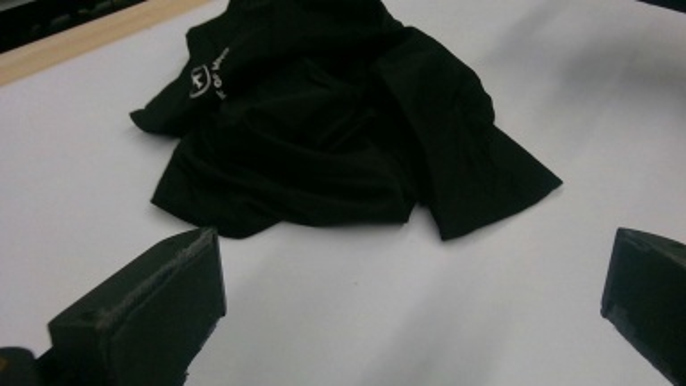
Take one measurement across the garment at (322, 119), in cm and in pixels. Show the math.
Physical size: about 25.5 cm
Edge pixels: (133, 118), (493, 121)
Size in the image = sqrt((493 - 133)^2 + (121 - 118)^2) = 360 px
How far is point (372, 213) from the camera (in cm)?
22.2
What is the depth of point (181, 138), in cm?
26.6
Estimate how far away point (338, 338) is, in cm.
19.1
